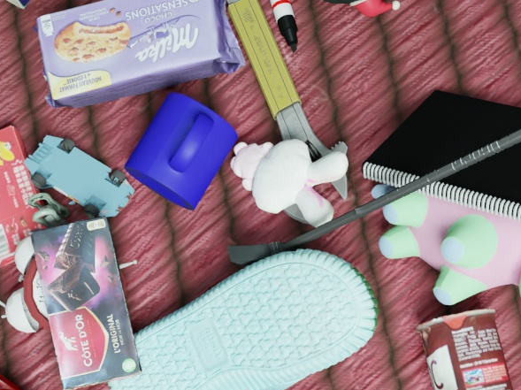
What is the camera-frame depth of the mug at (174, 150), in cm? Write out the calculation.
Edges: (209, 108), (156, 193)
True size across the view ≈ 9.5 cm
Size in the image = √((209 − 156)² + (193 − 108)²) = 100 px
Focal length ≈ 810 px
Distance = focal length × true size / size in the image = 810 × 9.5 / 100 = 77.0 cm
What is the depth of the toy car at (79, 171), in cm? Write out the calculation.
Edges: (34, 150), (124, 206)
True size across the view ≈ 10.7 cm
Size in the image = √((124 − 34)² + (206 − 150)²) = 106 px
Distance = focal length × true size / size in the image = 810 × 10.7 / 106 = 81.8 cm
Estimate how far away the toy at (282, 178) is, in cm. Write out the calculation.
Edges: (230, 165), (348, 165)
True size across the view ≈ 11.2 cm
Size in the image = 348 − 230 = 118 px
Distance = focal length × true size / size in the image = 810 × 11.2 / 118 = 76.9 cm
